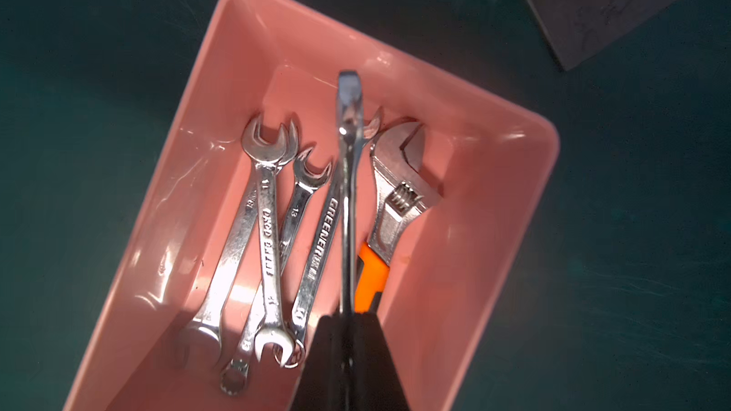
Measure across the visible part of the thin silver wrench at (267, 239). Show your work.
True span ≈ 13.2 cm
Edge pixels: (264, 141), (272, 344)
Span in the image = √((272 - 264)² + (344 - 141)²) = 203 px
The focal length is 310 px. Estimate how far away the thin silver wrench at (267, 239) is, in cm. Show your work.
Depth = focal length · true span / span in the image = 310 · 13.2 / 203 = 20.2 cm
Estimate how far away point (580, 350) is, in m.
0.224
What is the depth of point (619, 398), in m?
0.227
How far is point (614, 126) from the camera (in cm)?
21.9
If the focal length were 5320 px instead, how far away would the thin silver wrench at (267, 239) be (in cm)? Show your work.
Depth = focal length · true span / span in the image = 5320 · 13.2 / 203 = 345.9 cm
